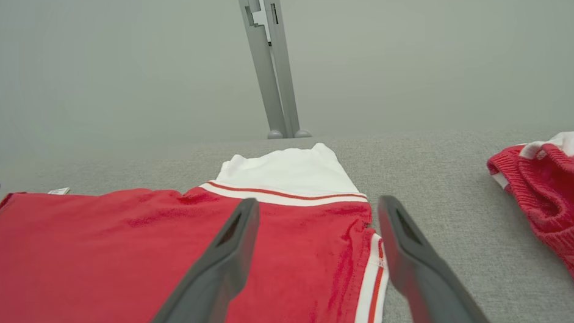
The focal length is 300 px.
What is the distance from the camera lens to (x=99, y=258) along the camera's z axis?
0.830 ft

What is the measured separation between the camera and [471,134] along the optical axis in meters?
0.34

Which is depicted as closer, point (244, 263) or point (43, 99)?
point (244, 263)

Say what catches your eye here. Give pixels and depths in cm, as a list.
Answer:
- grey metal post (263, 49): 63.9 cm

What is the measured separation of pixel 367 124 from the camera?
2.180 ft

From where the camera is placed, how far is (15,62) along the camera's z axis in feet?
2.59

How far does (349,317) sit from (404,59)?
53.4 centimetres

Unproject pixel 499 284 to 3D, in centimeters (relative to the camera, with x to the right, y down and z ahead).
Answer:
(13.3, 7.7, 17.1)

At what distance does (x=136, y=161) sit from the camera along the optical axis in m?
0.41

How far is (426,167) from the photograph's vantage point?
0.29 metres

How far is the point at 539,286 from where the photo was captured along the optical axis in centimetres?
16.5

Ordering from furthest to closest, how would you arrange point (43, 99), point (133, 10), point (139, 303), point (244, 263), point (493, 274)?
point (43, 99) → point (133, 10) → point (139, 303) → point (493, 274) → point (244, 263)

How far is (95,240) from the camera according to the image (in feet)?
0.90

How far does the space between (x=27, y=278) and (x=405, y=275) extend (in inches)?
12.00

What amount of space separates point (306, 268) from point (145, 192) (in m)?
0.19

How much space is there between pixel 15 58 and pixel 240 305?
36.85 inches

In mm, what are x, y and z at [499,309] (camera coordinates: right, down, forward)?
(125, 86, 159)

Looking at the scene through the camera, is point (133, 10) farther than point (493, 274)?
Yes
